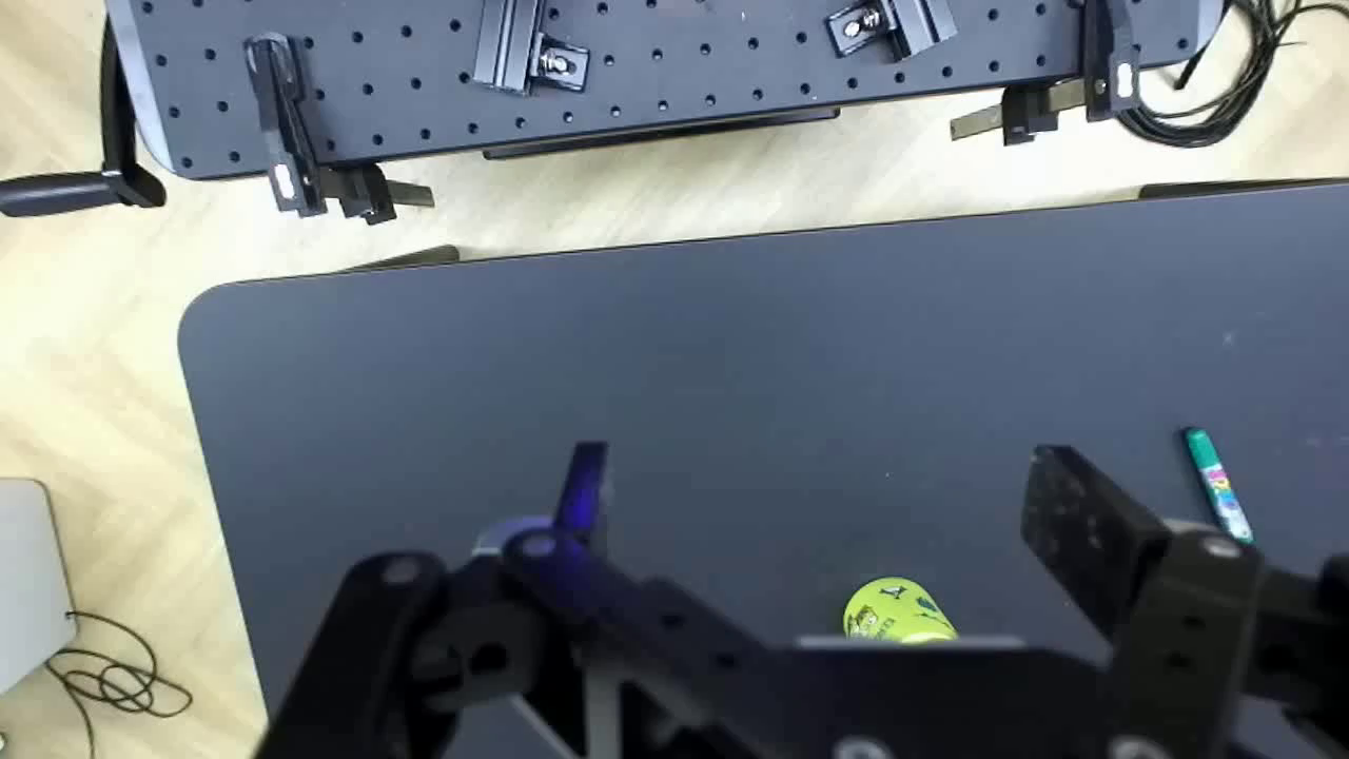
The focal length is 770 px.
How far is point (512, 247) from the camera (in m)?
1.383
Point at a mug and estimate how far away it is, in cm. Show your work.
Pixel: (895, 611)
Opposite edges: (847, 604), (944, 614)
Apparent size = √((944 - 847)² + (614 - 604)²) = 98 px
True size ≈ 8.4 cm
Depth = focal length · true size / apparent size = 770 · 8.4 / 98 = 66.0 cm
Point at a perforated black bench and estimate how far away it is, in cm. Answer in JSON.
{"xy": [676, 74], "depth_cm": 51.5}
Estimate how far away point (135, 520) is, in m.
1.486
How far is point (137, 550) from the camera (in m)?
1.500
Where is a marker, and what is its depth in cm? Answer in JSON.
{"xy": [1217, 484], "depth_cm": 66.6}
